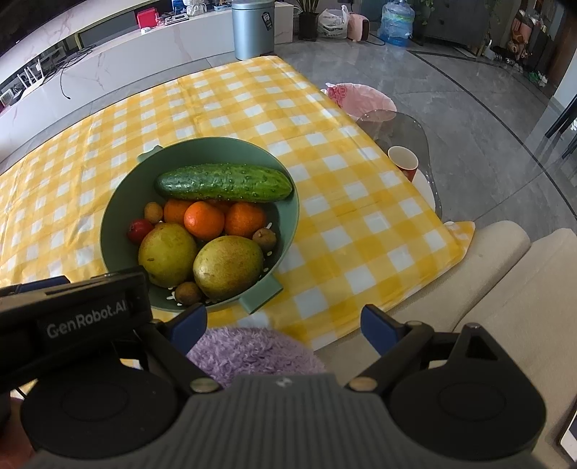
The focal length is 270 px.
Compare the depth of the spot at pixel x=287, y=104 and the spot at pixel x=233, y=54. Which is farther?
The spot at pixel x=233, y=54
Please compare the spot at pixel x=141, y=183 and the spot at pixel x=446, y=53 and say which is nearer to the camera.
The spot at pixel x=141, y=183
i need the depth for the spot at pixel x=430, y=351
7.8 centimeters
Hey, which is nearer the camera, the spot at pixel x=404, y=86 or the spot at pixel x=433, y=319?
The spot at pixel x=433, y=319
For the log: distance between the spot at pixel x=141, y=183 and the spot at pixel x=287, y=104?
29.4 centimeters
